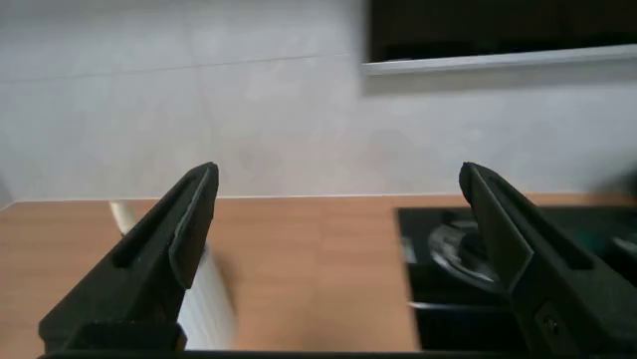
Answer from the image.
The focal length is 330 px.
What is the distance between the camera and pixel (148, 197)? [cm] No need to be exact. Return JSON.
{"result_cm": 106}
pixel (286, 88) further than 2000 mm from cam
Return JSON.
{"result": false}
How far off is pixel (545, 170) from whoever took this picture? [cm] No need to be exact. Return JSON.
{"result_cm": 90}
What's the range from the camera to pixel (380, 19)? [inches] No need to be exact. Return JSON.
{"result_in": 26}
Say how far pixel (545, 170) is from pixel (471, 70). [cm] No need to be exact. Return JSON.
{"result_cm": 40}
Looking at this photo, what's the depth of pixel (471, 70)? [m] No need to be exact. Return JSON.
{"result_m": 0.75}
